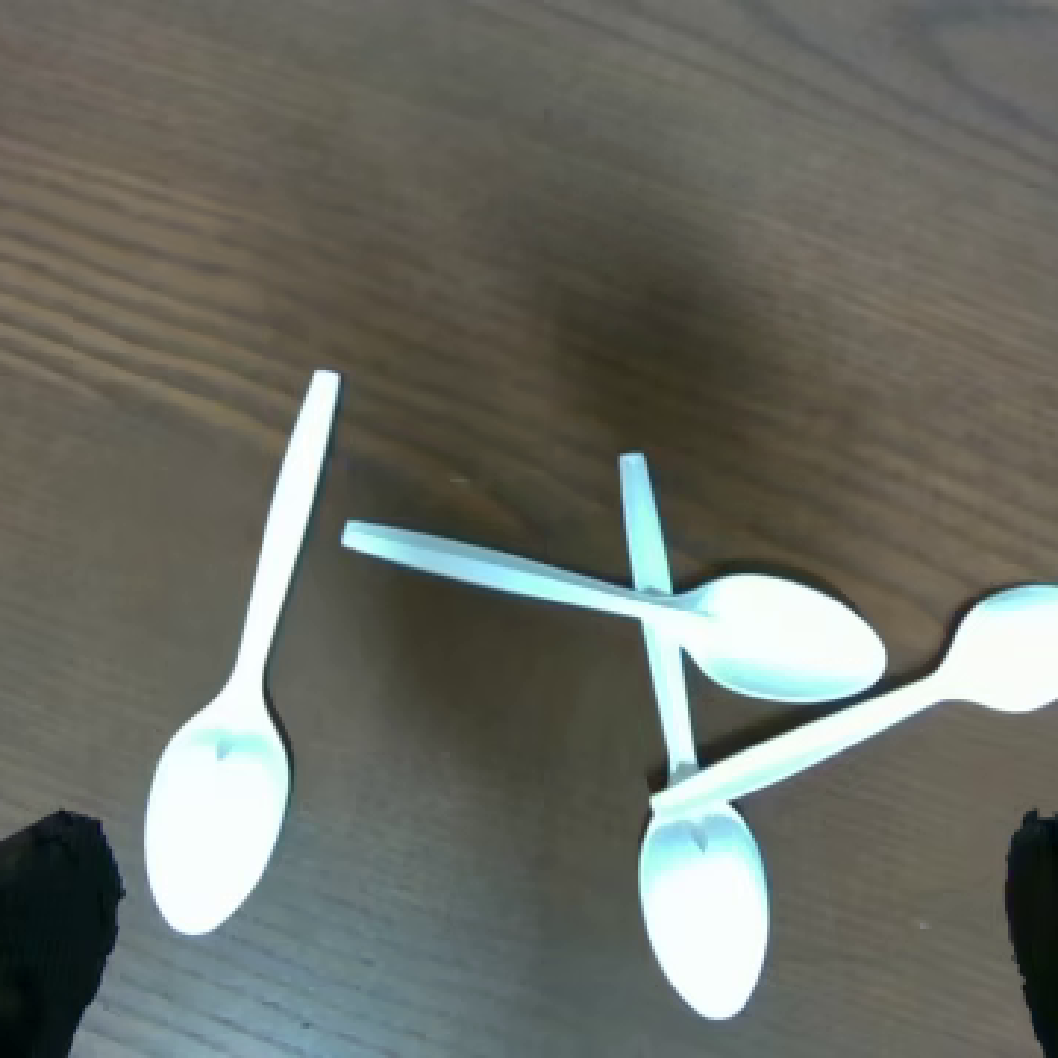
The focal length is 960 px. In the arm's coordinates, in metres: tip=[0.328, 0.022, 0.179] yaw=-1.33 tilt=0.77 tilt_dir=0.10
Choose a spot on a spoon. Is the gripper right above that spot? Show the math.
Spoon: at (221, 780)
Going straight down, the gripper lands at: (458, 846)
Gap right in the picture ≈ -0.067 m
Gap up in the picture ≈ 0.017 m
Picture right, in the arm's axes = (cos(yaw), sin(yaw)) = (cos(-1.33), sin(-1.33)) = (0.238, -0.971)
Picture up, in the arm's axes = (-sin(yaw), cos(yaw)) = (0.971, 0.238)
Move = gap right * picture right + gap up * picture up = -0.067 * (0.238, -0.971) + 0.017 * (0.971, 0.238) = (0.001, 0.069) m
New position = tip + move = (0.328, 0.022) + (0.001, 0.069) = (0.329, 0.091) m
Distance to move = sqrt(0.001^2 + 0.069^2) = 0.069 m
Lined up (within 0.02 m)? 0.069 >= 0.02, so no
